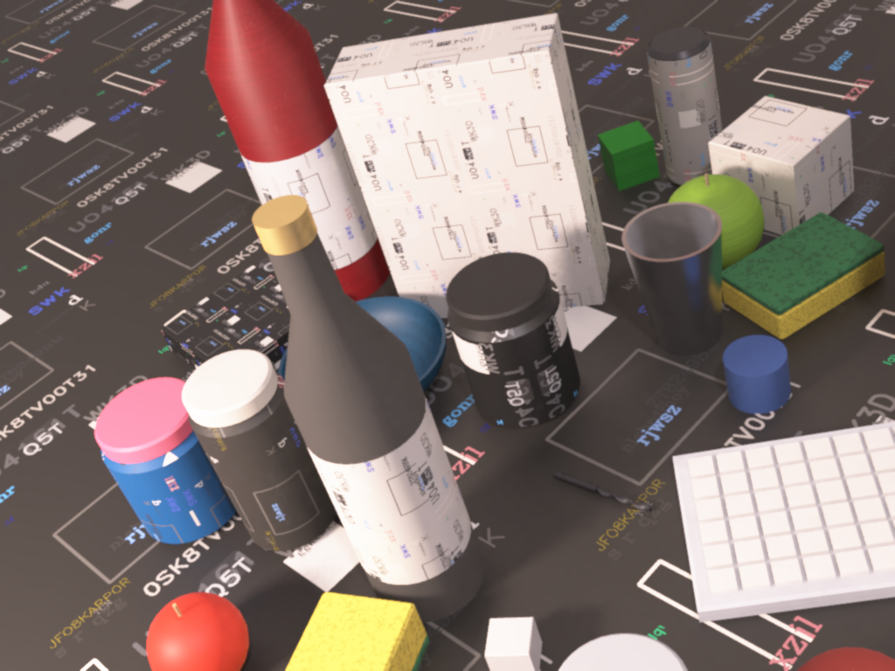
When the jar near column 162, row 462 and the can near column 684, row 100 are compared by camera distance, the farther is the can.
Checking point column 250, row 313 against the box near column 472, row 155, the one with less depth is the box near column 472, row 155.
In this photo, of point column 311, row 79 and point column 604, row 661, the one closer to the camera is point column 604, row 661.
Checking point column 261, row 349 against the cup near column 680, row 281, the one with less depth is the cup near column 680, row 281.
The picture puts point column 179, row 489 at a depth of 33.6 in.
